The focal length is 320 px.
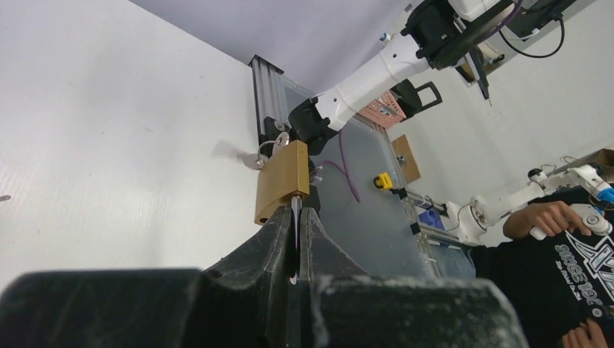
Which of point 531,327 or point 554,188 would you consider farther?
point 554,188

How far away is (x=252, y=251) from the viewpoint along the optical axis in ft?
0.297

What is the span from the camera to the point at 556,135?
201.6 centimetres

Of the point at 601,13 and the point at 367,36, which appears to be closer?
the point at 367,36

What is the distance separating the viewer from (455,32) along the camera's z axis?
46.9 centimetres

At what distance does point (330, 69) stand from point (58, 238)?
0.737 m

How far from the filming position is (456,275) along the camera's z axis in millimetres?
979

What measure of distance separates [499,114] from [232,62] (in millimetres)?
2212

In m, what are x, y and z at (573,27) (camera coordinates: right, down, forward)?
(1.752, -0.965, 2.095)

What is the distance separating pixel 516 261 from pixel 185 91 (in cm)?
108.2

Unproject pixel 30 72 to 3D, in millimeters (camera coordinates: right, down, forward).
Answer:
(-363, -133, 423)

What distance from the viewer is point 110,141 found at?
448 millimetres

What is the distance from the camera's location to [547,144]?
2038 mm

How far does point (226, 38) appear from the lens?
770mm

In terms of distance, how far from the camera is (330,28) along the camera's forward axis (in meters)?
0.794

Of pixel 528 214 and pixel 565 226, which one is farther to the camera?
pixel 528 214

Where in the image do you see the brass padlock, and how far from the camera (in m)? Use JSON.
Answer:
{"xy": [282, 180], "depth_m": 0.152}

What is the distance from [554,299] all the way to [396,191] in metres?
0.529

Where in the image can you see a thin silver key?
[295, 223]
